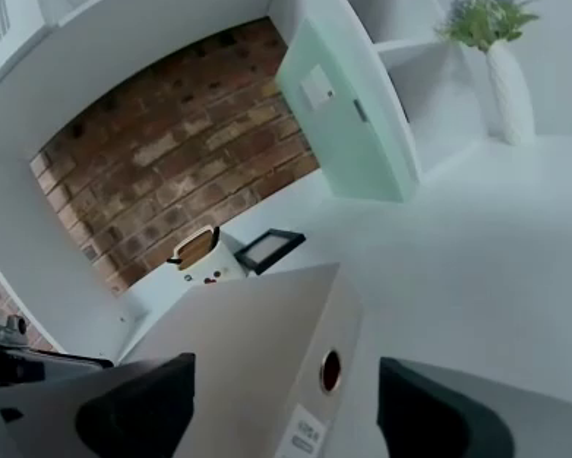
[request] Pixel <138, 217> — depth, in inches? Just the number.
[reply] 20.4
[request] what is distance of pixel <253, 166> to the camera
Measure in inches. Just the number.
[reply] 22.9
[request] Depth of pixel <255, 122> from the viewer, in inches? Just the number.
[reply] 22.1
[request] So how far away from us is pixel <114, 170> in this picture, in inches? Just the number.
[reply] 18.9
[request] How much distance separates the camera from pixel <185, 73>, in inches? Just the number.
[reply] 19.1
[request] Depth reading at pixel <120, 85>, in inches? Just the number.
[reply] 17.4
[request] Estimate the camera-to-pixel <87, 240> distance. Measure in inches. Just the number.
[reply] 18.9
